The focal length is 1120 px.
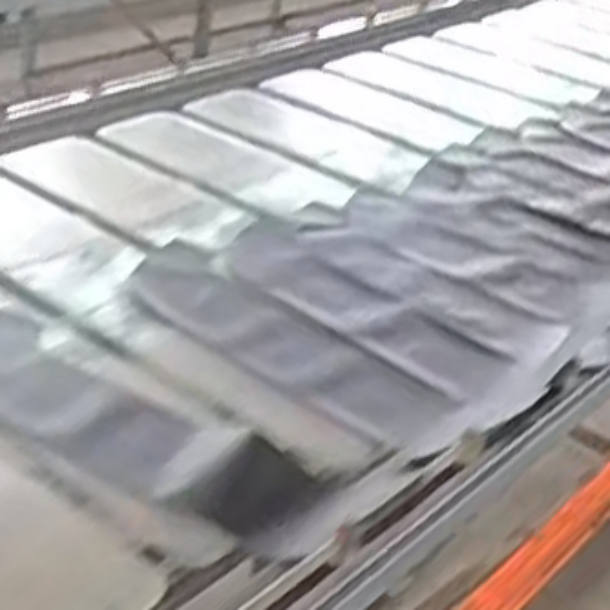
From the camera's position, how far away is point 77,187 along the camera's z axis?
1.706m

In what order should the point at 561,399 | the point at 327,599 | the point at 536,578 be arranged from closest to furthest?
1. the point at 327,599
2. the point at 561,399
3. the point at 536,578

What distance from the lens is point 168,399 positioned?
1.320 metres

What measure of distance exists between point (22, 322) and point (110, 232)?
0.953ft

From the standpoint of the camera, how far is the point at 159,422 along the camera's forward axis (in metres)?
1.255

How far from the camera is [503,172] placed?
1.920 meters

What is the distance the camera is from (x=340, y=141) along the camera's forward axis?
2167 mm

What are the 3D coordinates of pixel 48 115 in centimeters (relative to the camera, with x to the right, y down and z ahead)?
(-43.8, -32.3, 189.0)

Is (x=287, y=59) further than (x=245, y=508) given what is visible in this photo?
Yes

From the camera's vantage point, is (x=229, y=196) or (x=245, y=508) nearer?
(x=245, y=508)

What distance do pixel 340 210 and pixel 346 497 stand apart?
2.467 feet

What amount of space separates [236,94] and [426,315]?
81.5 cm

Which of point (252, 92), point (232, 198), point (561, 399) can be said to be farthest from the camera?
point (252, 92)

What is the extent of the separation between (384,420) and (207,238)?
46.8 cm

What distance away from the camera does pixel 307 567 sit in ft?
3.439

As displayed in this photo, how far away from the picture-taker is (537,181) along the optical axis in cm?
190.7

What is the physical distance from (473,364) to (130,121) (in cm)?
86.6

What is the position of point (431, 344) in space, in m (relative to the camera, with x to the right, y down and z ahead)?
(0.161, 0.050, 1.451)

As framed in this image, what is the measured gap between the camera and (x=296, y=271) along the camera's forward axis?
1.600 m

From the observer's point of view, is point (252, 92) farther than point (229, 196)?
Yes

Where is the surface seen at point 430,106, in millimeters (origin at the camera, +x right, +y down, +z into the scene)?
(252, -401, 2296)

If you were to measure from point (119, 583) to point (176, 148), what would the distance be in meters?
0.968

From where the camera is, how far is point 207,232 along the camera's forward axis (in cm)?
166.3
